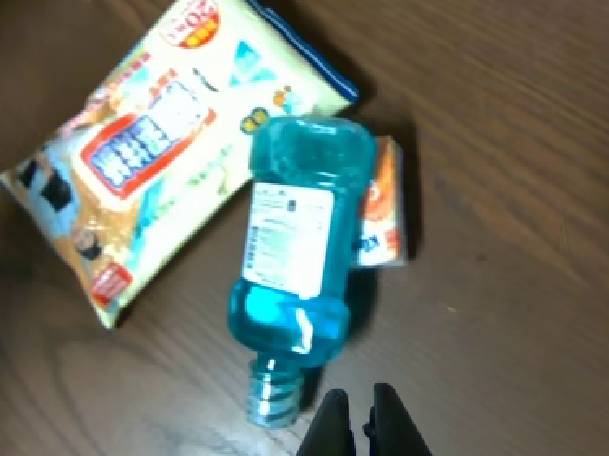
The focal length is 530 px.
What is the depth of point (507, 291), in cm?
30.7
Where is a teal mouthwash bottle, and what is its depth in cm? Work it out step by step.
Position in the image: (312, 158)
Edges: (271, 427), (319, 119)
Apparent size = sqrt((319 - 271)^2 + (427 - 119)^2) = 312 px
Physical size ≈ 17.1 cm
Depth = focal length * physical size / apparent size = 530 * 17.1 / 312 = 29.0 cm
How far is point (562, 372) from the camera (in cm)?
29.3
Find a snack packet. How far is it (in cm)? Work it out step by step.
Position in the image: (140, 167)
Edges: (55, 247), (285, 22)
Apparent size = sqrt((285 - 55)^2 + (247 - 22)^2) = 322 px
Physical size ≈ 20.2 cm
Depth = focal length * physical size / apparent size = 530 * 20.2 / 322 = 33.2 cm
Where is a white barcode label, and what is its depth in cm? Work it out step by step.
Position in the image: (291, 210)
Edges: (280, 289), (295, 187)
Apparent size = sqrt((295 - 280)^2 + (289 - 187)^2) = 103 px
Physical size ≈ 5.6 cm
Depth = focal length * physical size / apparent size = 530 * 5.6 / 103 = 28.8 cm
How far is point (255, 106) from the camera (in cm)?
32.3
